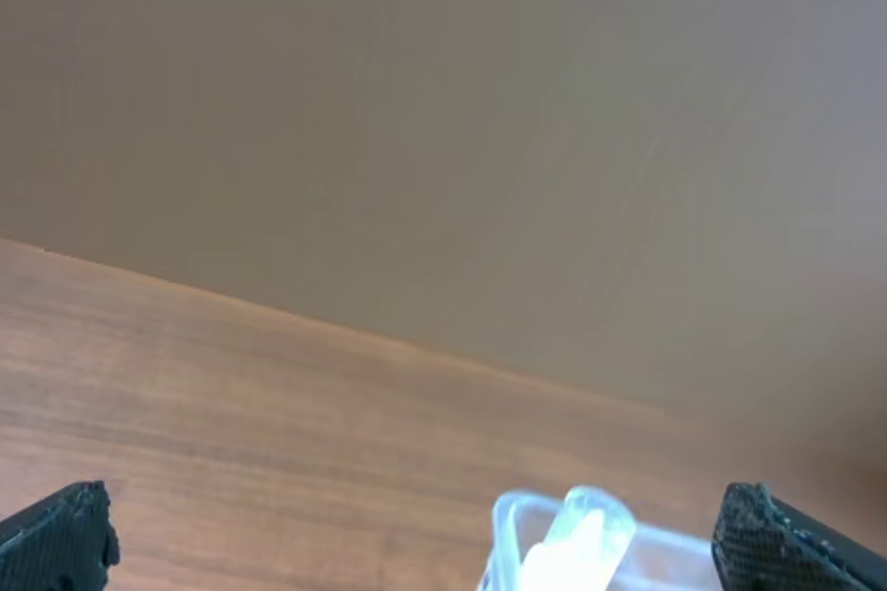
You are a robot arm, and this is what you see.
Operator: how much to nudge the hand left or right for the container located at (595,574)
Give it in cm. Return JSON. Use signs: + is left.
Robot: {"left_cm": -7.3}
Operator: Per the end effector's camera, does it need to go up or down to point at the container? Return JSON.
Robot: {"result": "down"}
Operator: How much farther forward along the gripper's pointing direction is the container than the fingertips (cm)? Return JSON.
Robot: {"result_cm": 11.0}
